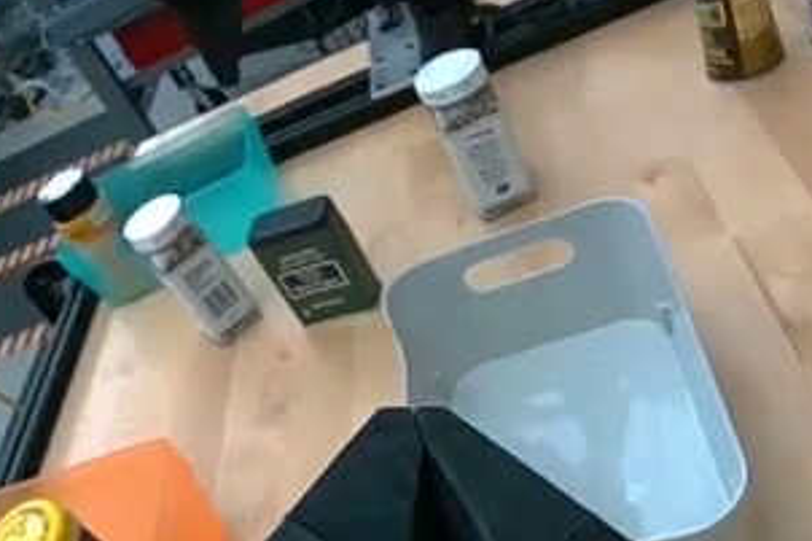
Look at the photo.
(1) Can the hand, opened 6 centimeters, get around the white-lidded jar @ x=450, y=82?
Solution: yes
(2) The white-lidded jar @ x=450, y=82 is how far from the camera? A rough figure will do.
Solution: about 54 centimeters
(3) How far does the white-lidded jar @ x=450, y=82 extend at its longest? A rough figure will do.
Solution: about 11 centimeters
